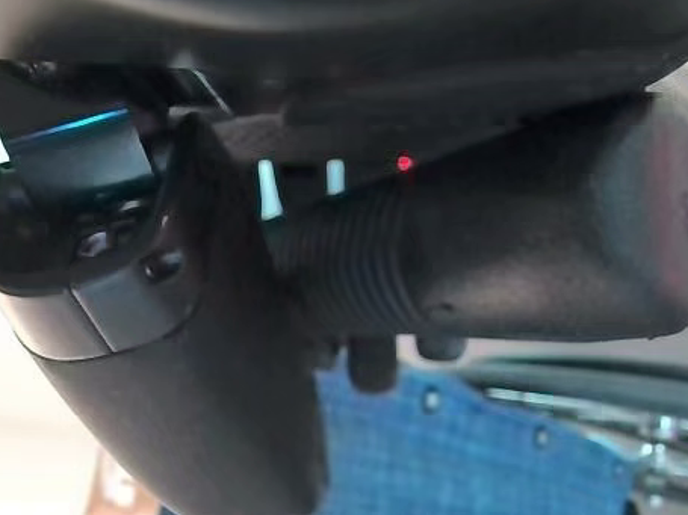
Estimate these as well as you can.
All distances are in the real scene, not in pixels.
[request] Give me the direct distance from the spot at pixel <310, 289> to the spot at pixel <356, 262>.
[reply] 0.9 centimetres.
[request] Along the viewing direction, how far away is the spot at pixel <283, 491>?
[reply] 7.3 centimetres.
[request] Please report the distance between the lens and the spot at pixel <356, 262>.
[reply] 7.1 centimetres.
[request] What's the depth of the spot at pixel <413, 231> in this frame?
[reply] 6.7 centimetres.
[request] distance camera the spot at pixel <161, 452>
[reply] 6.3 centimetres.
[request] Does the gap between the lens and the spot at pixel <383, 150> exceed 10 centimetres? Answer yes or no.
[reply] No.
